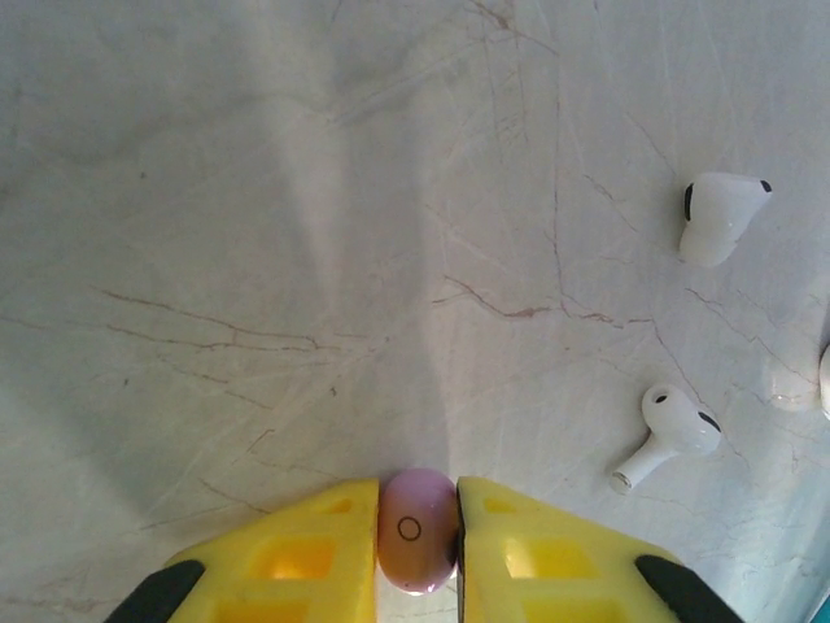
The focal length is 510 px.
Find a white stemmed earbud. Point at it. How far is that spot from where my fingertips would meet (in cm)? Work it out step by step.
Where the fingertips would meet: pixel (417, 505), depth ≈ 9.3 cm
White stemmed earbud: pixel (721, 200), depth ≈ 11.6 cm
Forward = object depth - fingertip depth = 11.6 - 9.3 = 2.3 cm
Right of the fingertips ≈ 7.0 cm
Down from the fingertips ≈ -6.1 cm
Total distance = sqrt(forward^2 + right^2 + down^2) = sqrt(2.3^2 + 7.0^2 + (-6.1)^2) = 9.6 cm
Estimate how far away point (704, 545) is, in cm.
18.4
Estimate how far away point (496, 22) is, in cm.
8.5
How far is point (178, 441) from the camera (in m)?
0.073
